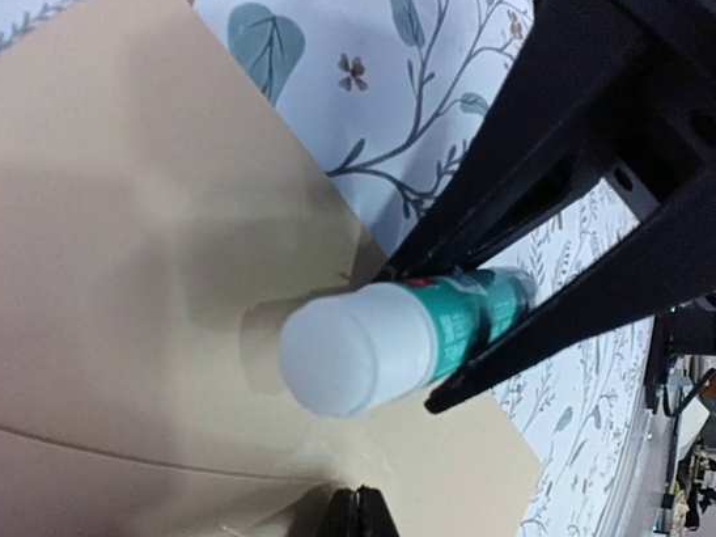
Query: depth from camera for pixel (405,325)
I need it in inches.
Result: 2.5
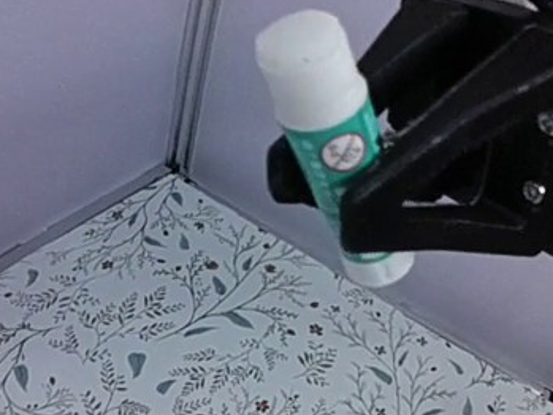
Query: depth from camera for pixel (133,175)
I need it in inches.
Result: 30.8
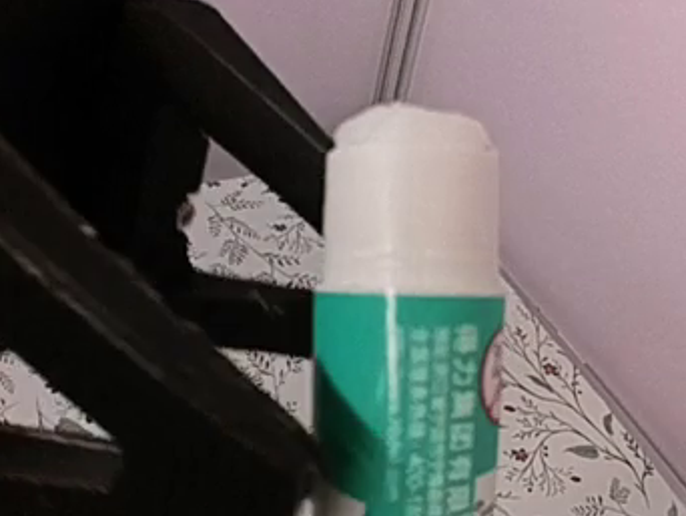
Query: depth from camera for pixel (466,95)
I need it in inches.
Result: 29.5
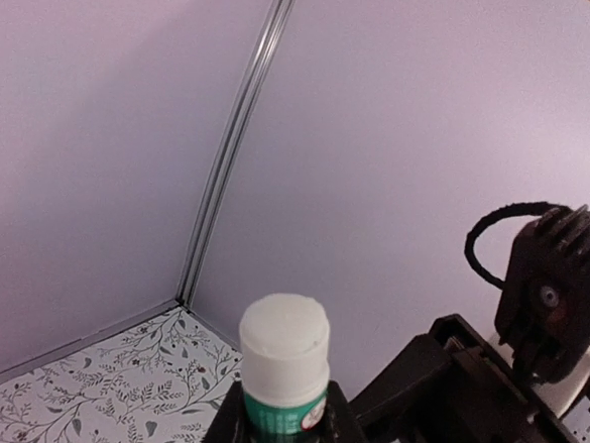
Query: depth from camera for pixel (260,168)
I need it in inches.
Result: 27.0
